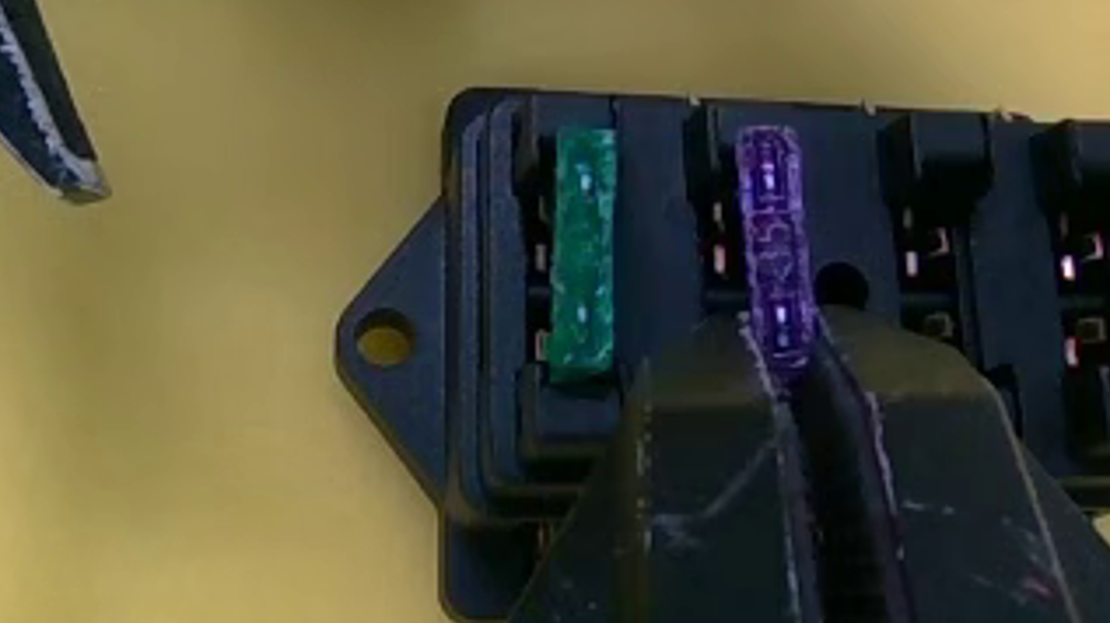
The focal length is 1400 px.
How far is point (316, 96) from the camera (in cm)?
13.8
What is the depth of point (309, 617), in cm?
12.5
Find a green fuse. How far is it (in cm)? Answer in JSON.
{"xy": [579, 341], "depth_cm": 11.2}
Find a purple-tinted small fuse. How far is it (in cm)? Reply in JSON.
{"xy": [782, 302], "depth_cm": 10.1}
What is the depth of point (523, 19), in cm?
14.7
